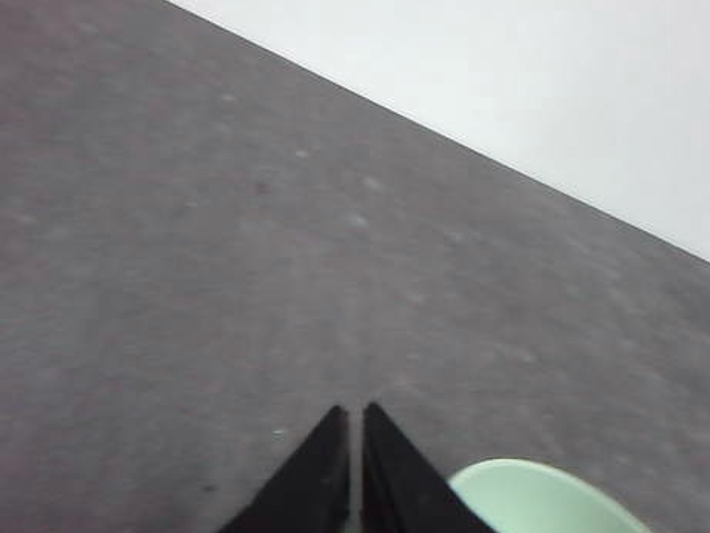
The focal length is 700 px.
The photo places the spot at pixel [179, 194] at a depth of 0.426 m.
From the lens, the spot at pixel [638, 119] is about 0.776 m away.
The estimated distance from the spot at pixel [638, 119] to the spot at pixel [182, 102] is 0.511 m.
